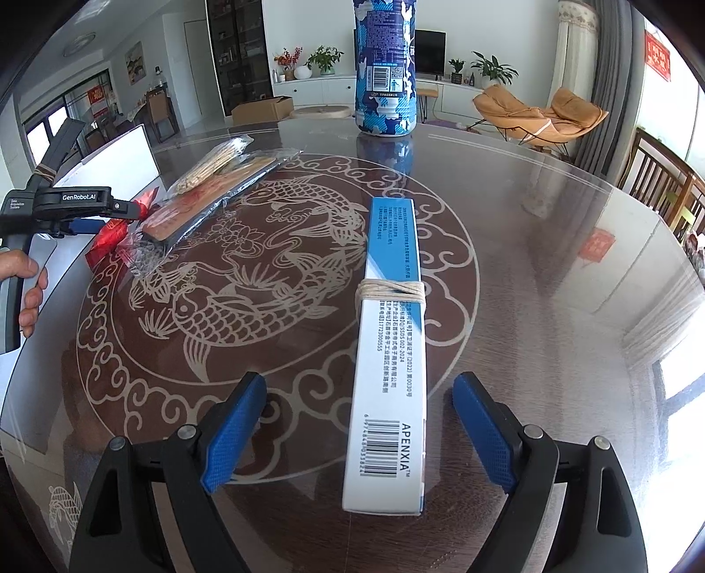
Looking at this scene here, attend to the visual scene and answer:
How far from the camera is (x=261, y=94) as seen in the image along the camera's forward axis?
237.6 cm

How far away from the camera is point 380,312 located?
0.314ft

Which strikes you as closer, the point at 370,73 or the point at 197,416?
the point at 197,416

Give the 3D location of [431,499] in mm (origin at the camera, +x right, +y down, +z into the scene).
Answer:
(31, 82, 89)

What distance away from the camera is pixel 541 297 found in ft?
0.494

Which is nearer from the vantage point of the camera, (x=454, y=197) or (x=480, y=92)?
(x=454, y=197)

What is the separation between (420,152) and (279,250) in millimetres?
223

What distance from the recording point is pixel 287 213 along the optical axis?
0.696 ft

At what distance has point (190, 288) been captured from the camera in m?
0.165

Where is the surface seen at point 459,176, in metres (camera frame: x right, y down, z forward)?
(0.108, -0.132, 0.249)

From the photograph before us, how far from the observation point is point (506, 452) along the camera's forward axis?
0.205 ft

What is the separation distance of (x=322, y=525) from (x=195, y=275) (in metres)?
0.177

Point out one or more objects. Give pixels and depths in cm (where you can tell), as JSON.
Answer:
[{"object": "packet", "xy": [109, 232]}, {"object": "blue patterned canister", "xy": [385, 87], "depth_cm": 26.3}]

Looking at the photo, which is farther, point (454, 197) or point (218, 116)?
point (218, 116)

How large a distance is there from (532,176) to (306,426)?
0.364 metres

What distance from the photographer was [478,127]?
65.82 inches

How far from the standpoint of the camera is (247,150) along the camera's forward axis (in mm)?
329

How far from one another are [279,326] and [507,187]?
0.264m
